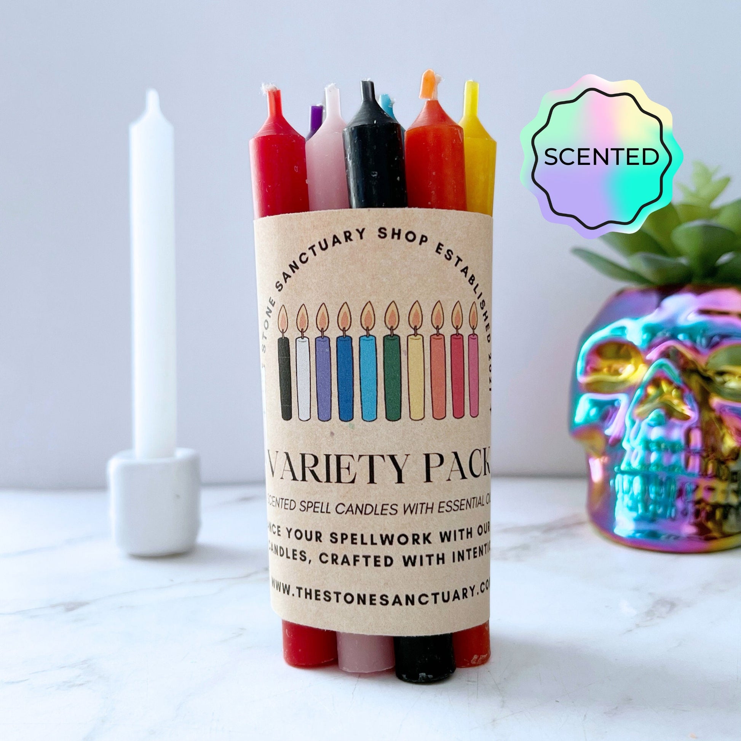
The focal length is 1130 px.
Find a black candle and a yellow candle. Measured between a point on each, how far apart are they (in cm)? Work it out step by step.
Black candle: at (375, 157), depth ≈ 19.4 cm
Yellow candle: at (476, 154), depth ≈ 20.4 cm
Offset across the image ≈ 1.9 cm
Depth offset = 20.4 - 19.4 = 1.0 cm
Straight-line distance = sqrt(offset across the image^2 + depth offset^2) = sqrt(1.9^2 + 1.0^2) = 2.1 cm
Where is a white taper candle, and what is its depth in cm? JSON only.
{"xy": [152, 279], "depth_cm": 28.8}
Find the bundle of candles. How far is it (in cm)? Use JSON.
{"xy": [374, 181], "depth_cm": 19.5}
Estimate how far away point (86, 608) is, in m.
0.246
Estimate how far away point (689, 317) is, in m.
0.286
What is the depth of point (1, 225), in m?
0.358
